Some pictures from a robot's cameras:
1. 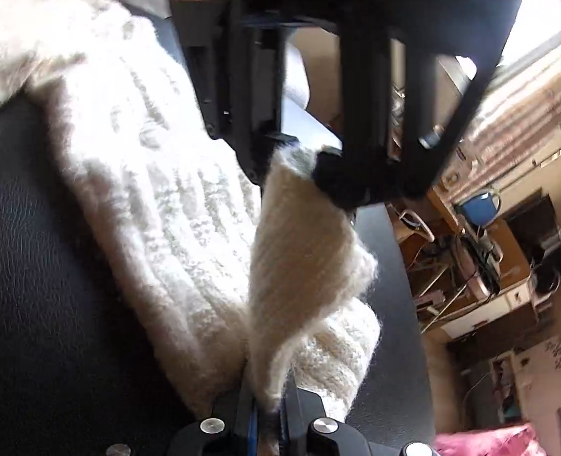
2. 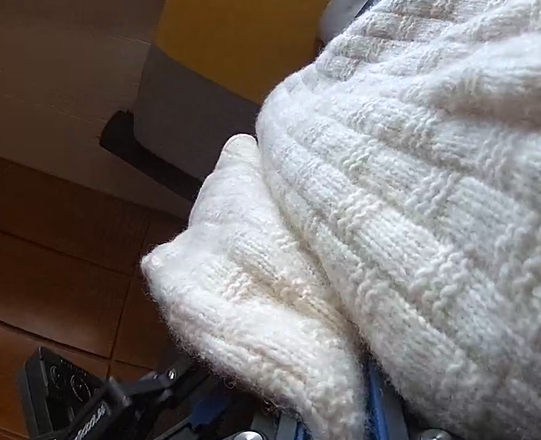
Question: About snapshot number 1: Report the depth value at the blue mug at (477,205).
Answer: 1388 millimeters

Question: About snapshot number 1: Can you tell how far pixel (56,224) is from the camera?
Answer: 103 millimeters

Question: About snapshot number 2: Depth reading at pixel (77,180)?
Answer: 1701 millimeters

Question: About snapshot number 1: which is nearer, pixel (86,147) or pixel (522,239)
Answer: pixel (86,147)

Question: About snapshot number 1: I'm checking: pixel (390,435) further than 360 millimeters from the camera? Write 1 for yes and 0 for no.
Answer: 0

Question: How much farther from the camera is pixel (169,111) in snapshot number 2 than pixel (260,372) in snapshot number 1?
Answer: 1070 millimeters

